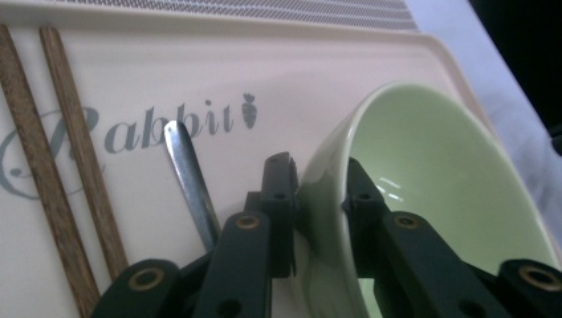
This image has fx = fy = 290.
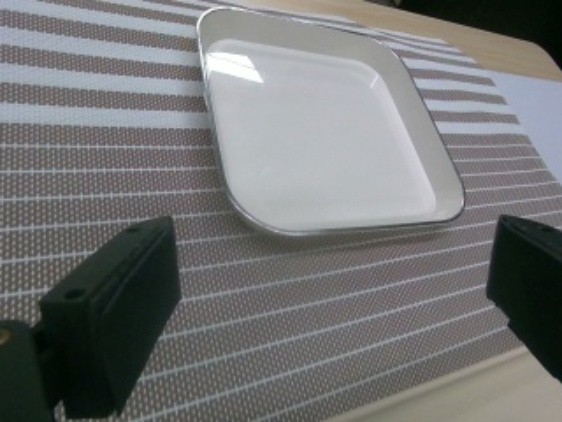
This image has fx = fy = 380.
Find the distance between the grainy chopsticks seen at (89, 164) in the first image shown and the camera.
The camera is separated from the grainy chopsticks seen at (89, 164) in the first image shown by 10.2 cm.

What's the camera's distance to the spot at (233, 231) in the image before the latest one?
The spot at (233, 231) in the image before the latest one sits 6.7 cm from the camera.

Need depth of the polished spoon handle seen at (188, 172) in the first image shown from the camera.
The polished spoon handle seen at (188, 172) in the first image shown appears at a camera distance of 12.1 cm.

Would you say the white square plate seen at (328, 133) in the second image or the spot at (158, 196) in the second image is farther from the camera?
Between the white square plate seen at (328, 133) in the second image and the spot at (158, 196) in the second image, the one lying at greater depth is the white square plate seen at (328, 133) in the second image.

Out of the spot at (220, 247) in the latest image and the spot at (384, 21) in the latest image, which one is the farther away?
Of the two, the spot at (220, 247) in the latest image and the spot at (384, 21) in the latest image, the farther is the spot at (384, 21) in the latest image.

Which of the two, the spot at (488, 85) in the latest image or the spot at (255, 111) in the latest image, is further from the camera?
Comparing the spot at (255, 111) in the latest image and the spot at (488, 85) in the latest image, the more distant object is the spot at (488, 85) in the latest image.

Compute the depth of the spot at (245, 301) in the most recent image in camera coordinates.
From the lens, the spot at (245, 301) in the most recent image is about 16.6 cm away.

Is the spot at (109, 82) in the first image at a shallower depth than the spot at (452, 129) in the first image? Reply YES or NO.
YES.

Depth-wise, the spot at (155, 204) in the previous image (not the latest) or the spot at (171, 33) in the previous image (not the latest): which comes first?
Of the spot at (155, 204) in the previous image (not the latest) and the spot at (171, 33) in the previous image (not the latest), the camera is closer to the spot at (155, 204) in the previous image (not the latest).

